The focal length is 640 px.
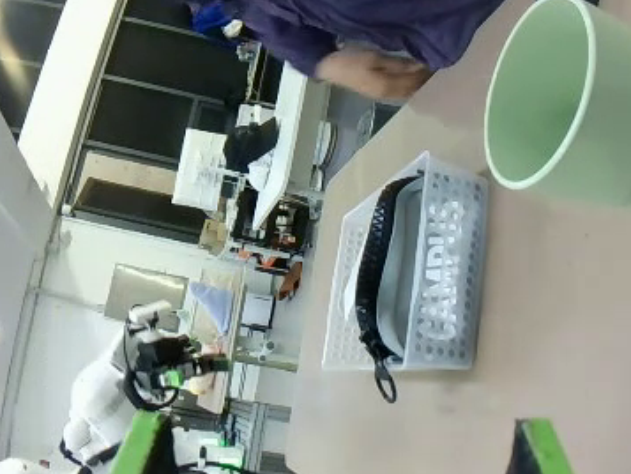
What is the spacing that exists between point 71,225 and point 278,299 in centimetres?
217.2

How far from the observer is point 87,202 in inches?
237.56

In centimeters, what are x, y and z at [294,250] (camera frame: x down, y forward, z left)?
(10.8, 522.4, 17.3)

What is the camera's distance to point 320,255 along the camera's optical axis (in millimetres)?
1290

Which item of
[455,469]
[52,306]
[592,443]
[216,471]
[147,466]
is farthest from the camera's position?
[52,306]

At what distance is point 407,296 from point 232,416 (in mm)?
2360

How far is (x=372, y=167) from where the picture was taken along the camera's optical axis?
1.062 metres

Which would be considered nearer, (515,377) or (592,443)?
(592,443)

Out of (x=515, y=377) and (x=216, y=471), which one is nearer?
(x=515, y=377)

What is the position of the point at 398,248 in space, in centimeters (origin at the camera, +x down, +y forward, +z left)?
(1.1, 63.3, -8.3)

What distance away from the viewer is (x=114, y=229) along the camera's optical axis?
237.92 inches

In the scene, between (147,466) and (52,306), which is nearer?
(147,466)

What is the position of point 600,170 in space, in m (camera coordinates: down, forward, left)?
(-0.026, 0.238, -0.114)

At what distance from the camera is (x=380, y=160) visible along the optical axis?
3.366 feet

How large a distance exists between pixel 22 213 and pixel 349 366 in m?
5.078

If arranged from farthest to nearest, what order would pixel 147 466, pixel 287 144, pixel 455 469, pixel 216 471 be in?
pixel 216 471, pixel 287 144, pixel 455 469, pixel 147 466

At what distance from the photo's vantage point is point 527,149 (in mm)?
299

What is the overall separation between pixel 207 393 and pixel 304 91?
128.1cm

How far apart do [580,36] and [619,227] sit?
0.189 metres

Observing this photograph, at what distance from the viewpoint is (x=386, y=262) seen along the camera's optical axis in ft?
2.068

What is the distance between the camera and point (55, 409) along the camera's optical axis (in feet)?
17.714

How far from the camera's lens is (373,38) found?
0.803 metres
